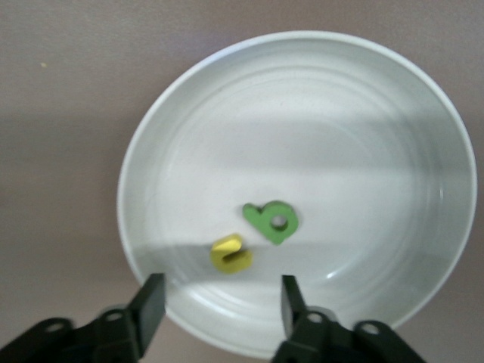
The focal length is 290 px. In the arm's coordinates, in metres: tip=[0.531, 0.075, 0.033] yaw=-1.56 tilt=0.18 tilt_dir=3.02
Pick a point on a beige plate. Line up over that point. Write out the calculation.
Beige plate: at (302, 37)
Spot straight below the gripper: (227, 262)
Gap right in the picture ≈ 0.039 m
Gap up in the picture ≈ 0.129 m
Picture right, in the arm's axes = (cos(yaw), sin(yaw)) = (cos(-1.56), sin(-1.56)) = (0.011, -1.000)
Picture up, in the arm's axes = (-sin(yaw), cos(yaw)) = (1.000, 0.011)
Move = gap right × picture right + gap up × picture up = 0.039 × (0.011, -1.000) + 0.129 × (1.000, 0.011) = (0.129, -0.038) m
Goal = tip + move = (0.531, 0.075) + (0.129, -0.038) = (0.660, 0.037) m
Distance to move = √(0.129² + (-0.038)²) = 0.134 m
Already lined up (within 0.02 m)? 0.134 ≥ 0.02, so no
